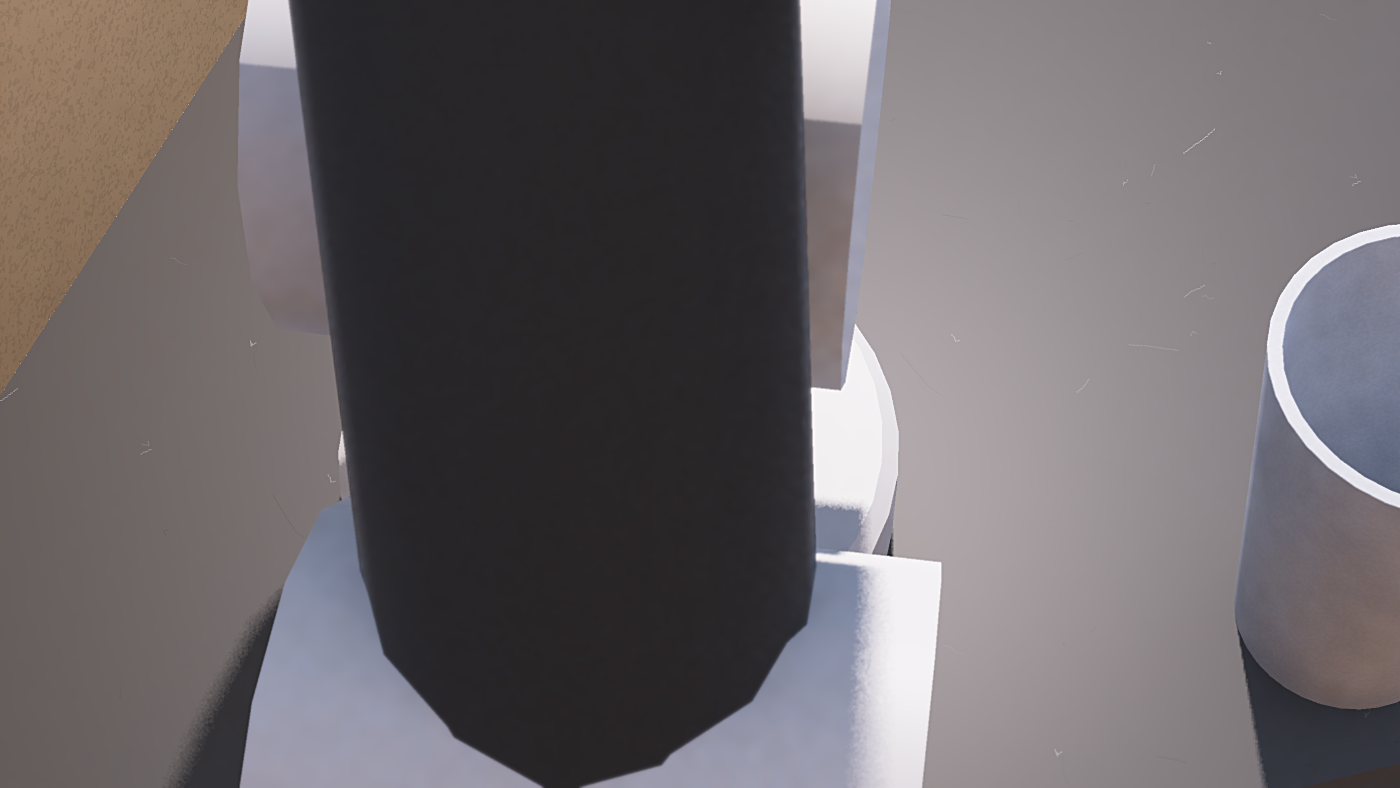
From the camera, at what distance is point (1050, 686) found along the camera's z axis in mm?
562

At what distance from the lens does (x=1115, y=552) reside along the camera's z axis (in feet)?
1.908

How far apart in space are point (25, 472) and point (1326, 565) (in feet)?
1.037

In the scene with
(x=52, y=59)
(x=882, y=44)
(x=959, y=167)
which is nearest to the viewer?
(x=882, y=44)

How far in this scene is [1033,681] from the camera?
1.846ft

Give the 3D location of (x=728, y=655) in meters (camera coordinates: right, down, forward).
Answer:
(0.005, 0.042, 0.381)

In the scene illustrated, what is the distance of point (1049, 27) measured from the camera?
675 mm

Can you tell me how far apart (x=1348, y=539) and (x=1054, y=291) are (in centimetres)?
15.4

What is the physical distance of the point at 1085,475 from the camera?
0.594 m

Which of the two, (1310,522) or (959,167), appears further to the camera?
(959,167)

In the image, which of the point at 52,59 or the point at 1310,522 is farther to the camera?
the point at 52,59

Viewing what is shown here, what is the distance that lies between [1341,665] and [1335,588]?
0.120ft

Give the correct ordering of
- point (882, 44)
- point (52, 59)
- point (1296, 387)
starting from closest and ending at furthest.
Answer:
point (882, 44) → point (1296, 387) → point (52, 59)

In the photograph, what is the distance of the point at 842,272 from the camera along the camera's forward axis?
1.370 feet

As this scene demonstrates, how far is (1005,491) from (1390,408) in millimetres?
96

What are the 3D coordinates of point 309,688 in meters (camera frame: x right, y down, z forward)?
(-0.064, 0.048, 0.390)

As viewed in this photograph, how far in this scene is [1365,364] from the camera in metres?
0.534

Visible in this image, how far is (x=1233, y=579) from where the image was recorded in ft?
1.892

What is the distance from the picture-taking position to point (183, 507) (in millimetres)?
593

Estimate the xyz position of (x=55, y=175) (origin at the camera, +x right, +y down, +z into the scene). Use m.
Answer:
(-0.163, -0.055, 0.606)

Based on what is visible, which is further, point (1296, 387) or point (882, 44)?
point (1296, 387)

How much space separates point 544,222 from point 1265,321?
0.325 meters

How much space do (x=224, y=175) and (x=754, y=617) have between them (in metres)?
0.317
